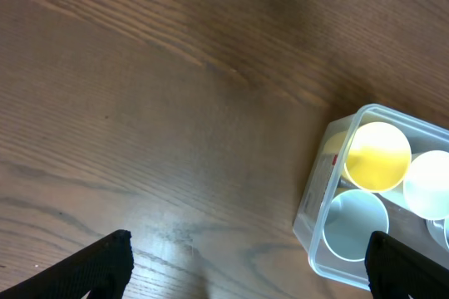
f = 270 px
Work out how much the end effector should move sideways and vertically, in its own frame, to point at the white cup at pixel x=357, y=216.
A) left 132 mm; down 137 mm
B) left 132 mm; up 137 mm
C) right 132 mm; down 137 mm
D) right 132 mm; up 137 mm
C) right 132 mm; down 137 mm
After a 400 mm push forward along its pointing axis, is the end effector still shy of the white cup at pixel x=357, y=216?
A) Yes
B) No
B) No
